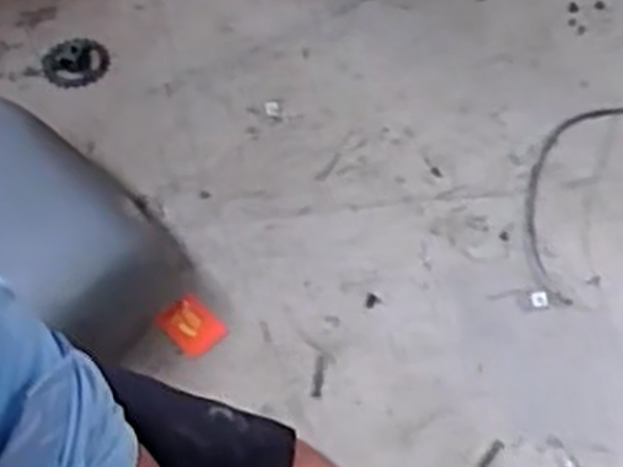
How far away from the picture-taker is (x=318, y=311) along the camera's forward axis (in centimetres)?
113.6

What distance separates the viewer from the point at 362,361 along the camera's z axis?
1.105 m

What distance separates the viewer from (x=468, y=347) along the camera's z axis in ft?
3.645

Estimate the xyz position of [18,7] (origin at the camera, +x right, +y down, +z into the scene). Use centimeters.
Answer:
(-38.0, -29.3, 138.6)

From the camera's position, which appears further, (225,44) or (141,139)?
(225,44)

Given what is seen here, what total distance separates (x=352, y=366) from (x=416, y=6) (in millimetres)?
525

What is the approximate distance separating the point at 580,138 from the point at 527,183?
94 mm

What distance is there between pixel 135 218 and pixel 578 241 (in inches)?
19.18

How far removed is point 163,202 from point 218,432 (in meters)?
0.732

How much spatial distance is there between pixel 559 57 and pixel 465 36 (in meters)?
0.122

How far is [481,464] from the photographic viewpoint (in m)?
1.035

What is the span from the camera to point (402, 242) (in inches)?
46.65

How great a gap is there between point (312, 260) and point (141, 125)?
0.908ft

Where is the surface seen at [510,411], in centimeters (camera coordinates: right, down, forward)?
(19.8, 17.7, 106.5)

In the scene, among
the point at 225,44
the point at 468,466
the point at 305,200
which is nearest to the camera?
the point at 468,466

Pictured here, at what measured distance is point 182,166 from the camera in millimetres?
1227

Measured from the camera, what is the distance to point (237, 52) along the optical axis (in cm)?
137.6

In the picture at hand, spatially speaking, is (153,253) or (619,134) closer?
(153,253)

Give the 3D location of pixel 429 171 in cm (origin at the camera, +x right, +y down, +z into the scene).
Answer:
(13.7, -7.2, 124.7)

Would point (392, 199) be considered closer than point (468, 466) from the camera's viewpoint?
No

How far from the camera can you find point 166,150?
4.047ft

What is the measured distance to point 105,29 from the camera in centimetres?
137.1

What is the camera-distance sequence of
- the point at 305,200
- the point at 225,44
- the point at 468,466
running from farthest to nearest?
the point at 225,44, the point at 305,200, the point at 468,466
